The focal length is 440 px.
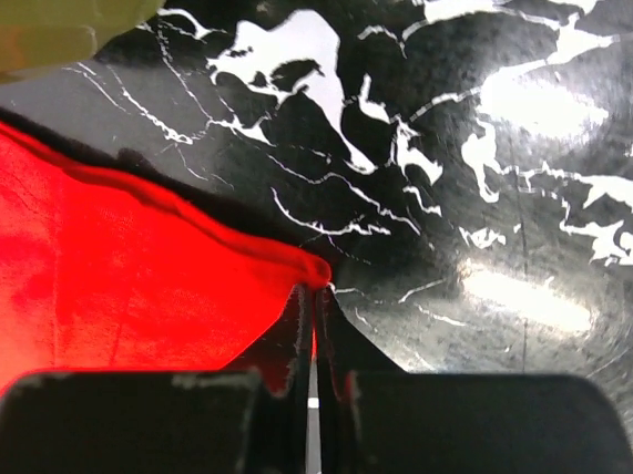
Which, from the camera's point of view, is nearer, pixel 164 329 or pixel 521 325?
pixel 521 325

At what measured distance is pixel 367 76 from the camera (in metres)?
0.12

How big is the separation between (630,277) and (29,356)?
0.24 meters

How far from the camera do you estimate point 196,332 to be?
0.555 ft

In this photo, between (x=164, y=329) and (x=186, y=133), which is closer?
(x=186, y=133)

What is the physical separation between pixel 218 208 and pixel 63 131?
61 mm

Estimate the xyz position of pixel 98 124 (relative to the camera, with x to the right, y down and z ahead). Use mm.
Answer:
(-74, -38, 147)

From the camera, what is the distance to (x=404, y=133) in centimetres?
12.6

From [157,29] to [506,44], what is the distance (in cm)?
9.9

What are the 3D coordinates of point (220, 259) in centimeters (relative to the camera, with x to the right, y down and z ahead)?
(-3.4, 0.8, 15.3)

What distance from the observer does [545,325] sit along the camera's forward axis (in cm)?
13.9

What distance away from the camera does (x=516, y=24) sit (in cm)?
11.0

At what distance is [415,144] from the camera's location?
0.13m

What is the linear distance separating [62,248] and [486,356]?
0.16m

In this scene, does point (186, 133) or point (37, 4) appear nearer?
point (37, 4)

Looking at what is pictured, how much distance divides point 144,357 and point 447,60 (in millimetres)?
160

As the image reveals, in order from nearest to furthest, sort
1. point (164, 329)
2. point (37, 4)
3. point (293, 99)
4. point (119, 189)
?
point (37, 4), point (293, 99), point (119, 189), point (164, 329)

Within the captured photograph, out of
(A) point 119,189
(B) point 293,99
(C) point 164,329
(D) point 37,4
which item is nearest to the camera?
(D) point 37,4

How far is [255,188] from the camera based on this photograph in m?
0.14

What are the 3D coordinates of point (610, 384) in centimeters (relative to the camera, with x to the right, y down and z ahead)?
(9.8, 5.0, 14.3)

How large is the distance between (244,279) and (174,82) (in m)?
0.07

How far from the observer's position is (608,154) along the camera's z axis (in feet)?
0.38

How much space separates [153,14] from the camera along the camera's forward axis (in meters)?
0.13
